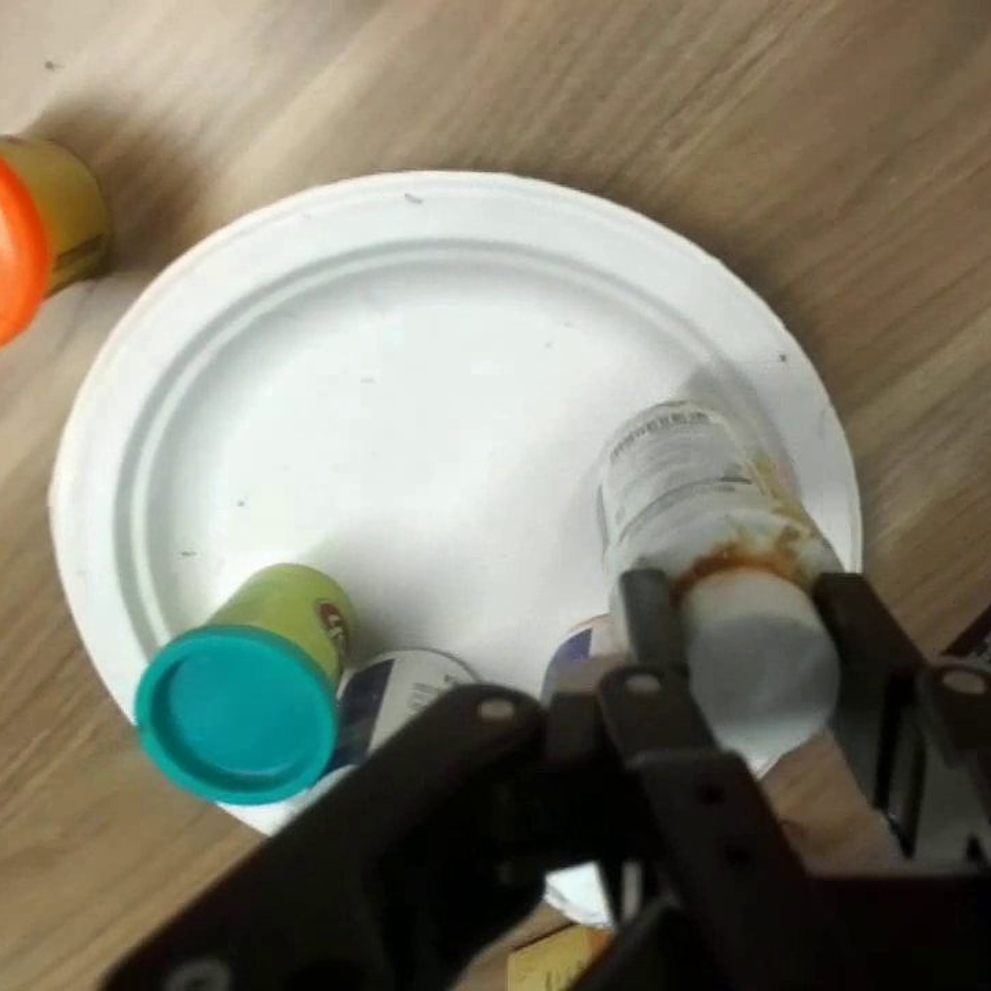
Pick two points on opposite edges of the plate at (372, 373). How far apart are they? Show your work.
True size ≈ 20.2 cm
Edge pixels: (58, 457), (833, 411)
Size in pixels = √((833 - 58)² + (457 - 411)²) = 776 px
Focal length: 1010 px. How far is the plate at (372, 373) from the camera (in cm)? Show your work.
Distance from the camera = focal length · true size / size in pixels = 1010 · 20.2 / 776 = 26.3 cm
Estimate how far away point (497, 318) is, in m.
0.266
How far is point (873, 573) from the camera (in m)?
0.297
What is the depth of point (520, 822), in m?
0.117
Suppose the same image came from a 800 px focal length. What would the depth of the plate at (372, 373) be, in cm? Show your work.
Distance from the camera = focal length · true size / size in pixels = 800 · 20.2 / 776 = 20.8 cm
